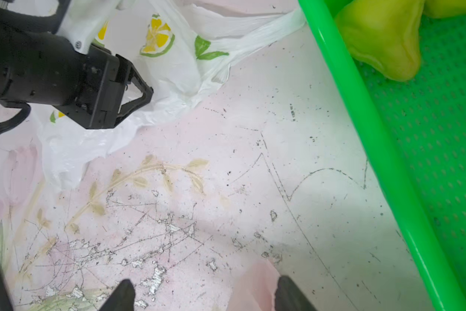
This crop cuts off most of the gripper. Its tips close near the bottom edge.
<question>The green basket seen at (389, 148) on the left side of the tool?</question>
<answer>No.</answer>
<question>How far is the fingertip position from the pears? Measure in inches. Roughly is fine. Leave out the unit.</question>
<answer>9</answer>
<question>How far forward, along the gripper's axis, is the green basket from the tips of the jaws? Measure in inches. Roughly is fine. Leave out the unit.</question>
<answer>3</answer>
